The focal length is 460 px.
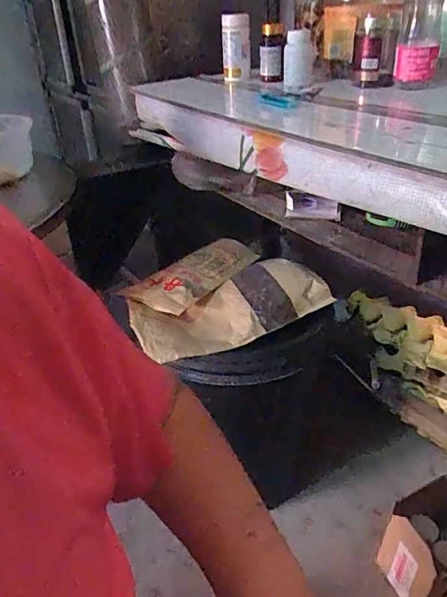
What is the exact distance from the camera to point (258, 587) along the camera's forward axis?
27.0 centimetres

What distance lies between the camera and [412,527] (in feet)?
2.401

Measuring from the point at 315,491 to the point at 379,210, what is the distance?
26.60 inches

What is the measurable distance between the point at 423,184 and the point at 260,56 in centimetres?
49.9

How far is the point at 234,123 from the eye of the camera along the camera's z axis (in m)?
0.616

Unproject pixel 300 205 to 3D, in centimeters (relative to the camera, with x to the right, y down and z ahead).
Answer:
(11.9, -14.4, 71.6)

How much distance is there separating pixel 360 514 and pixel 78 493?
81.8 centimetres

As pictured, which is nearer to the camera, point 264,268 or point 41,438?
point 41,438

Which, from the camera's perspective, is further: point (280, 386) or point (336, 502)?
point (336, 502)

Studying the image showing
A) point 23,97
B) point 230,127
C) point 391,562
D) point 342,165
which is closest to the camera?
point 342,165

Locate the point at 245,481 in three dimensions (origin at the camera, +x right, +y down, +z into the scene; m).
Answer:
(0.017, 0.141, 0.355)

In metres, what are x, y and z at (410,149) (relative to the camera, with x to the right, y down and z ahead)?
(0.236, -0.188, 0.582)

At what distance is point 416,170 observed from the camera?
1.414 ft

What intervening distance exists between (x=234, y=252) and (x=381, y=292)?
28.5 cm

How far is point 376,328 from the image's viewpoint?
0.870 m

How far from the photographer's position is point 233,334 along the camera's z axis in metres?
0.734

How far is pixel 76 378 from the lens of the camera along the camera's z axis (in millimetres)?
228

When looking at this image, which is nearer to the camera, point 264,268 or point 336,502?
point 264,268

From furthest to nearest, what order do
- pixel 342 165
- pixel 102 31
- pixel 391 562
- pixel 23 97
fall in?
pixel 23 97
pixel 102 31
pixel 391 562
pixel 342 165

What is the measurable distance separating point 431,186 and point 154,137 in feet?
1.796

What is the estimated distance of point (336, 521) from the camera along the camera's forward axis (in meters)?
0.894

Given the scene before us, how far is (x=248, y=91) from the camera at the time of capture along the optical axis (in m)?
0.774

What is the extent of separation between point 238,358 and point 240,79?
49.1 cm
